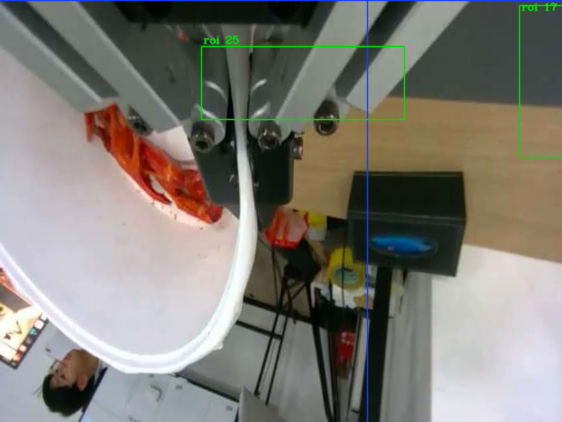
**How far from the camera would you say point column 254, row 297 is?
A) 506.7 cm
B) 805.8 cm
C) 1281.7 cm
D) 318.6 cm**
D) 318.6 cm

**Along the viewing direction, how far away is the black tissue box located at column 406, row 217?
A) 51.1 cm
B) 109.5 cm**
A) 51.1 cm

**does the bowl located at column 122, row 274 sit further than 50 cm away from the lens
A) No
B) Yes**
A) No

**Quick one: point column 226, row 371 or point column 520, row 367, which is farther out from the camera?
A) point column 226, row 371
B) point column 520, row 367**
A) point column 226, row 371

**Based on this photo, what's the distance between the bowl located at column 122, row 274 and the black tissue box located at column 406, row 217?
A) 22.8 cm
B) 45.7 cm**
B) 45.7 cm

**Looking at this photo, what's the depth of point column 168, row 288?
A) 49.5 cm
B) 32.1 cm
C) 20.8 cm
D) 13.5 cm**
C) 20.8 cm

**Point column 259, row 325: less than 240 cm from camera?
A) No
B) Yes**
A) No

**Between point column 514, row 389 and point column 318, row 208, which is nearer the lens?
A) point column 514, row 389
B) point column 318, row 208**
A) point column 514, row 389

